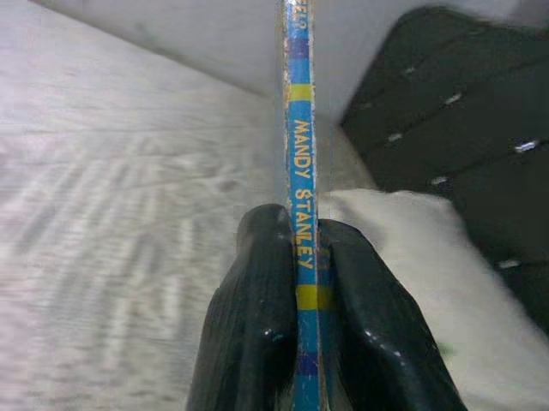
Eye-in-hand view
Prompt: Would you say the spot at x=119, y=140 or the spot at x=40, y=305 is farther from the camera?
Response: spot at x=119, y=140

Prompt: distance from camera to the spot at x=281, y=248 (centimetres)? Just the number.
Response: 7.3

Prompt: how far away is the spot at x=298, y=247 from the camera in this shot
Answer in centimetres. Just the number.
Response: 8.3

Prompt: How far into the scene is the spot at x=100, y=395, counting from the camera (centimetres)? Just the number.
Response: 36.6

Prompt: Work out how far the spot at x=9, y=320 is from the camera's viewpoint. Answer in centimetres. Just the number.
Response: 38.3

